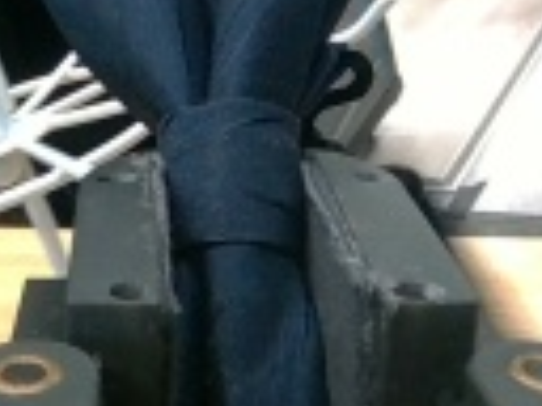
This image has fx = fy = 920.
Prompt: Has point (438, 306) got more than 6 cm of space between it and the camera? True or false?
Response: true

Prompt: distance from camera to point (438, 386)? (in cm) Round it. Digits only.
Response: 8

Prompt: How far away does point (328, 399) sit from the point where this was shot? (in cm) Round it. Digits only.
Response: 9

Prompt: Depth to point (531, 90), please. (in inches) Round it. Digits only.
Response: 87

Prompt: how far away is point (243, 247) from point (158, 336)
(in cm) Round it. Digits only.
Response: 2

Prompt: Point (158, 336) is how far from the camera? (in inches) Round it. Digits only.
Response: 3

